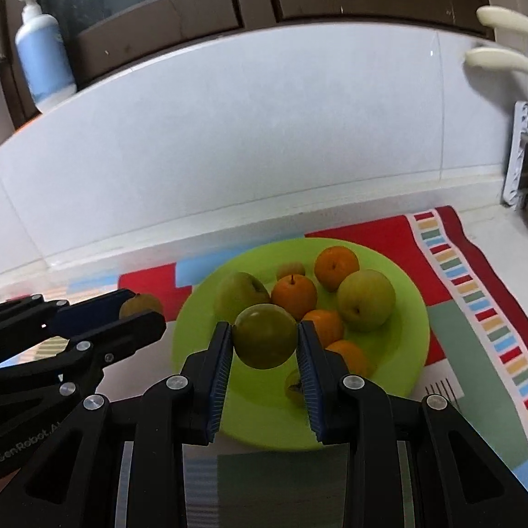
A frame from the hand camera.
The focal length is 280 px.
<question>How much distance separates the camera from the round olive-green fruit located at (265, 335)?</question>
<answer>Estimated at 10.8 cm.</answer>
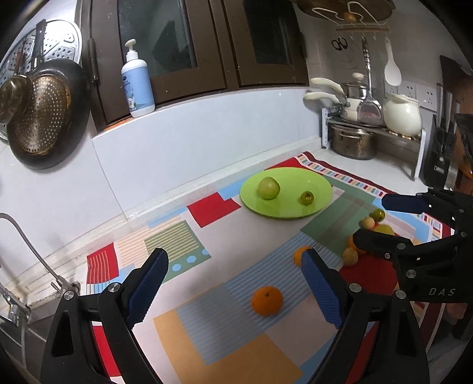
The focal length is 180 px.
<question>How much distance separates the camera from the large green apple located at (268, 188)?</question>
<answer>Estimated at 39.6 cm.</answer>
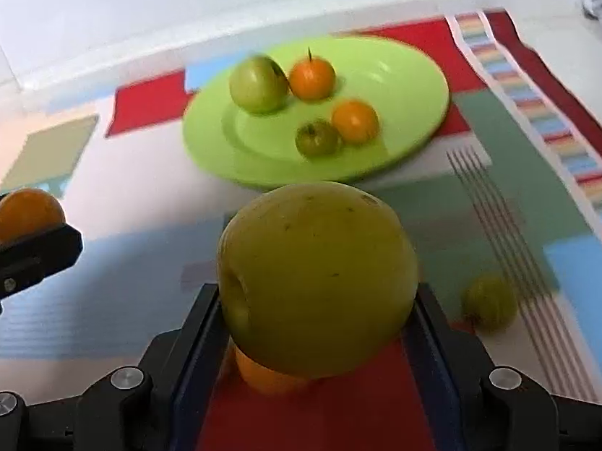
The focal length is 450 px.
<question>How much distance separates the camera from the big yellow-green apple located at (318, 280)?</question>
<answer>Estimated at 9.1 cm.</answer>
